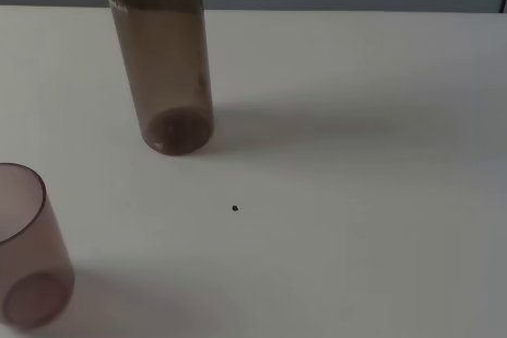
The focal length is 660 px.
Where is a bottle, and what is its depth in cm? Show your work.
Location: (162, 51)
Opposite edges: (121, 51), (205, 43)
Span in pixels = √((205 − 121)² + (51 − 43)²) = 84 px
Physical span ≈ 6.0 cm
Depth = focal length × physical span ÷ span in pixels = 660 × 6.0 ÷ 84 = 47.1 cm
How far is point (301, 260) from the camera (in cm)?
43.7
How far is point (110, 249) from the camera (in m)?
0.460
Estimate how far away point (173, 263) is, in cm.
44.6
